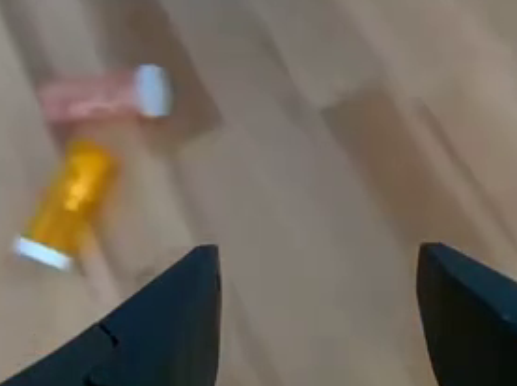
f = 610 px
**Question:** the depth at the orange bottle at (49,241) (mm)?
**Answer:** I'd say 288 mm.

